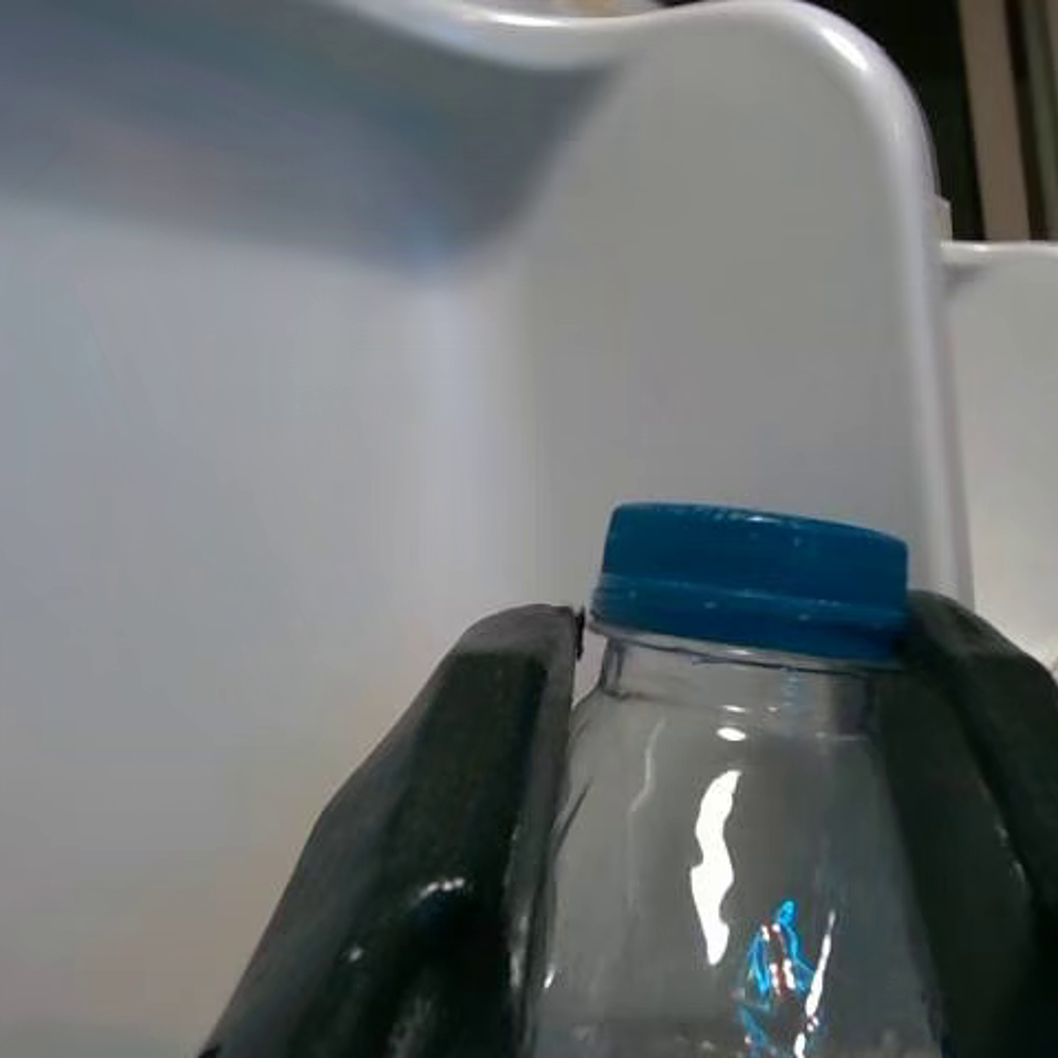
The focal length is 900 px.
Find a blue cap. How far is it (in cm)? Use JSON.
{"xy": [719, 574], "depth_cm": 8.2}
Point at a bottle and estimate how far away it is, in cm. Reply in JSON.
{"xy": [730, 915], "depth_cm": 7.8}
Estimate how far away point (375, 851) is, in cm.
6.1
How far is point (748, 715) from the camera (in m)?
0.084
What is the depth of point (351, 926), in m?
0.057
